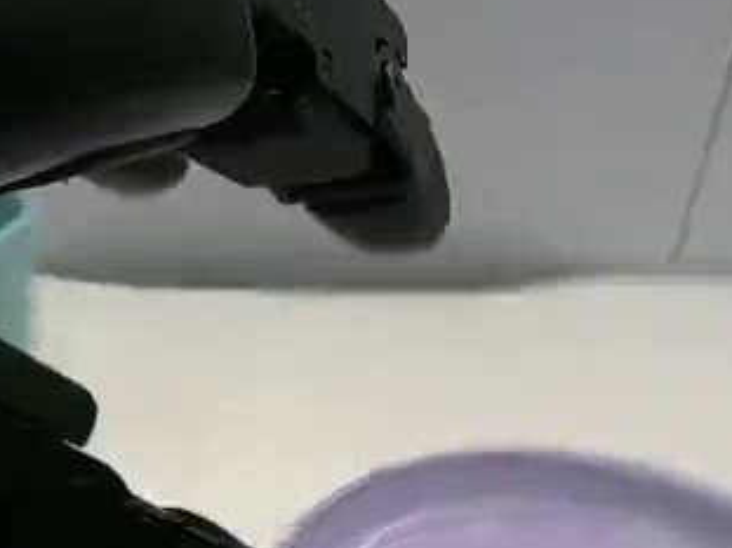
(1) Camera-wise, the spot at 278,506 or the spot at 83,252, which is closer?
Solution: spot at 278,506
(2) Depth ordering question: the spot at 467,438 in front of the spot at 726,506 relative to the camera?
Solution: No.
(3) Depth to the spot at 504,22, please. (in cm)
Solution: 47.7
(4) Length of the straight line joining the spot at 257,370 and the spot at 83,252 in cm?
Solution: 14.1
